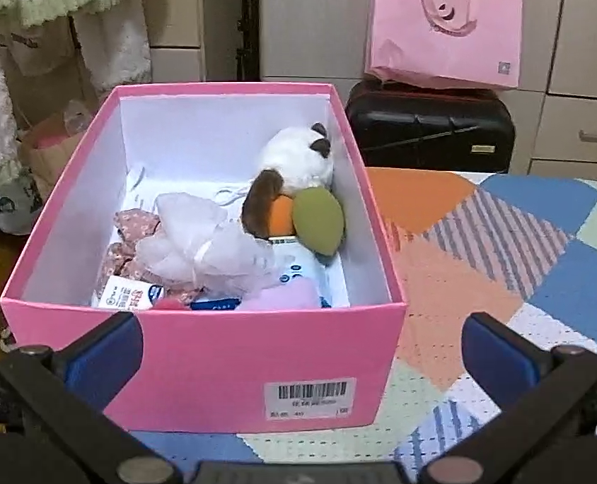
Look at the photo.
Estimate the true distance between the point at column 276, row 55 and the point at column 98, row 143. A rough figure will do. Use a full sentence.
The segment joining the point at column 276, row 55 and the point at column 98, row 143 has a length of 83 cm.
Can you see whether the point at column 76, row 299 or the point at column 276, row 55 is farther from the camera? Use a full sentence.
Of the pair the point at column 76, row 299 and the point at column 276, row 55, the one farther out is the point at column 276, row 55.
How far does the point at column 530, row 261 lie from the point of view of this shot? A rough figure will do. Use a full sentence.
From the viewpoint of this photo, the point at column 530, row 261 is 44 cm away.
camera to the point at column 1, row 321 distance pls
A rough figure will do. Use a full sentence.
From the lens, the point at column 1, row 321 is about 117 cm away.
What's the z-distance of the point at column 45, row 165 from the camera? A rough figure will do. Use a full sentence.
The point at column 45, row 165 is at a depth of 106 cm.
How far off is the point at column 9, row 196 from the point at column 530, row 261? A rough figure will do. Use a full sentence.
In the real scene, the point at column 530, row 261 and the point at column 9, row 196 are separated by 117 cm, point to point.
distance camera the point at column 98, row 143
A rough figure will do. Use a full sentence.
The depth of the point at column 98, row 143 is 40 cm.
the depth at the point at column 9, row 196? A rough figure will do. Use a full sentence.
The distance between the lens and the point at column 9, row 196 is 116 cm.
